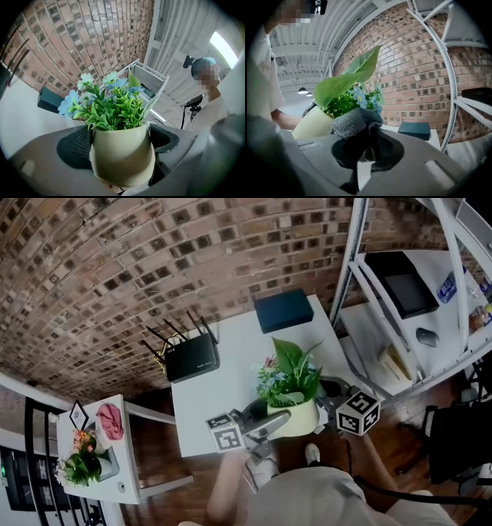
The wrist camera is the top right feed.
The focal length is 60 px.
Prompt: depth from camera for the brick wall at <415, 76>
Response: Along the camera's viewing axis, the brick wall at <415, 76> is 379 mm out.

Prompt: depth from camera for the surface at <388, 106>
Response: Along the camera's viewing axis, the surface at <388, 106> is 586 mm out.

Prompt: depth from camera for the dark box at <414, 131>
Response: Along the camera's viewing axis, the dark box at <414, 131> is 324 mm out.

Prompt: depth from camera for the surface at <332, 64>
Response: Along the camera's viewing axis, the surface at <332, 64> is 1567 mm out.

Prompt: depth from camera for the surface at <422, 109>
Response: Along the camera's viewing axis, the surface at <422, 109> is 376 mm out.

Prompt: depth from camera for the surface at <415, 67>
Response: Along the camera's viewing axis, the surface at <415, 67> is 364 mm out.

